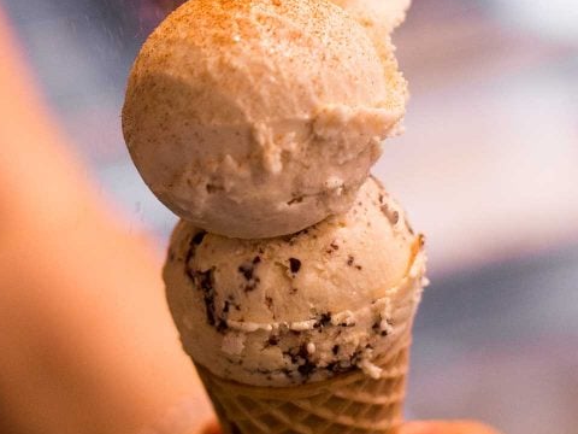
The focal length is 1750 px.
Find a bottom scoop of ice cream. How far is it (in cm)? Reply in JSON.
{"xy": [296, 294], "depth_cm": 37.0}
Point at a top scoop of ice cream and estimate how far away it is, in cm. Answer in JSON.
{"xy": [265, 104], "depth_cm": 35.4}
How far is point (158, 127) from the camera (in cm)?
35.9
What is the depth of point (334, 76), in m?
0.358
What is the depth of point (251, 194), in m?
0.356
